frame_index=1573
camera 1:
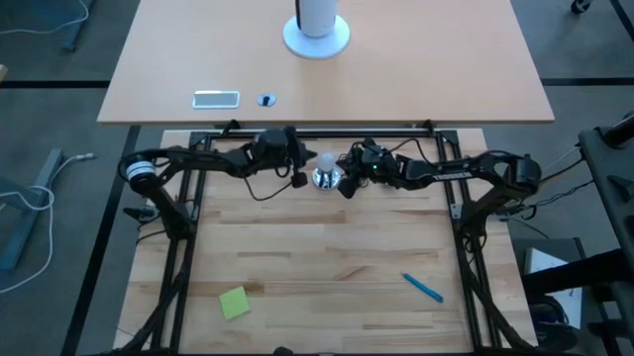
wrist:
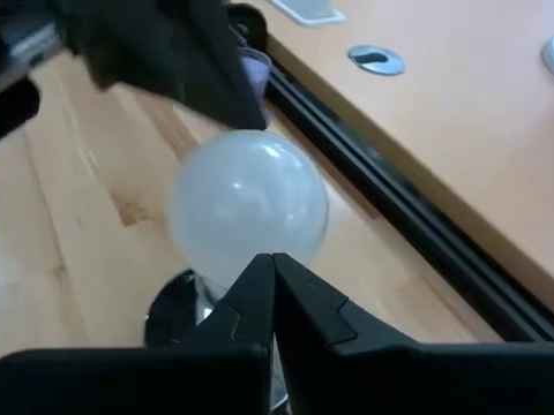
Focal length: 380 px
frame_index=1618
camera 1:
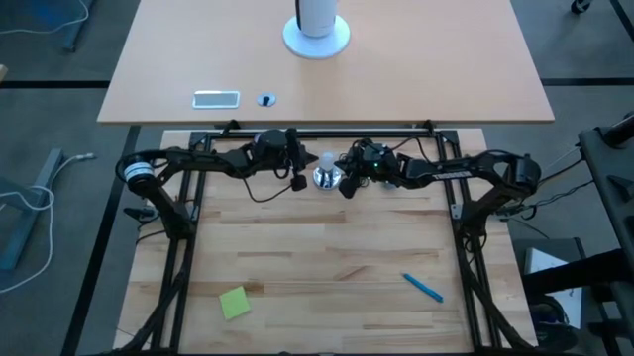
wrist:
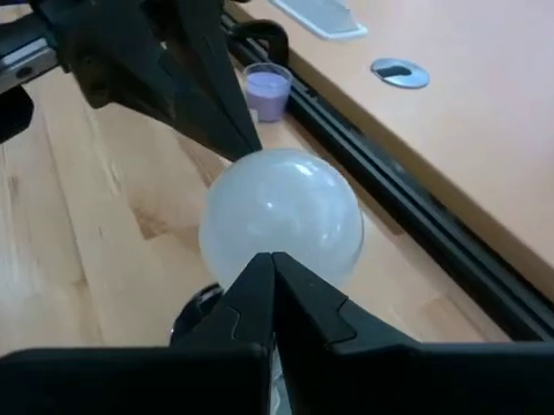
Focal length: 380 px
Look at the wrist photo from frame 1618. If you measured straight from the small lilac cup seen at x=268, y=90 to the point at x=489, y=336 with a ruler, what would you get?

They're about 28.1 cm apart.

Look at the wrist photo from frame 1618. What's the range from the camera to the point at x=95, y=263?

It's about 25.8 cm away.

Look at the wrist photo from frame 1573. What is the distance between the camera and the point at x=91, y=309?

Depth: 22.8 cm.

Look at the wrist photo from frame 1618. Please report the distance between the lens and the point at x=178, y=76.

Around 14.1 cm.

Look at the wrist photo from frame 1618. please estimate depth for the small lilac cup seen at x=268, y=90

Its depth is about 38.1 cm.

